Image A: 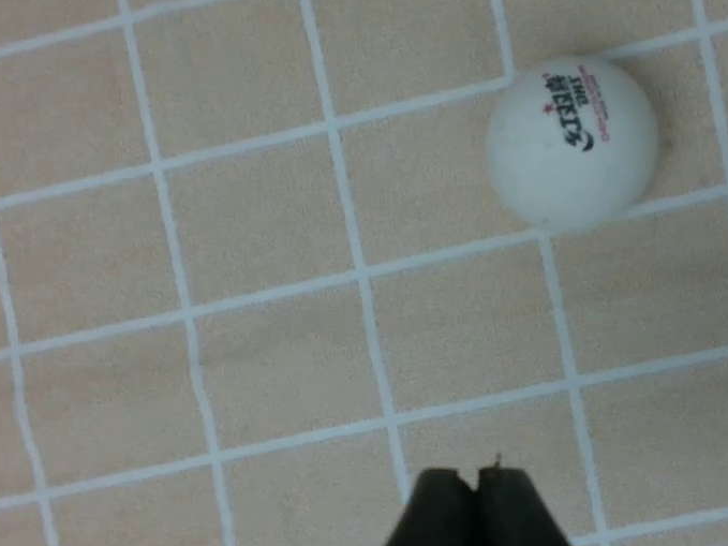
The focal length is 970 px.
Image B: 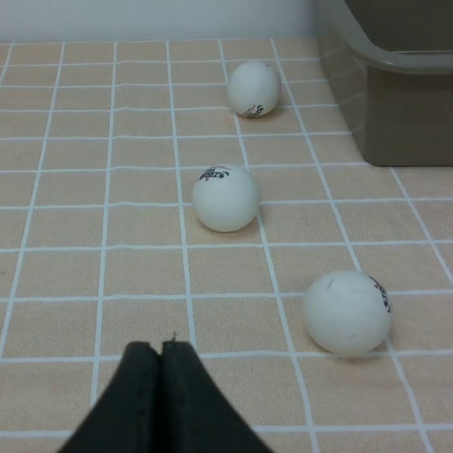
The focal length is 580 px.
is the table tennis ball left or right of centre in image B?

Right.

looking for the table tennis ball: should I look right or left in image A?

Right.

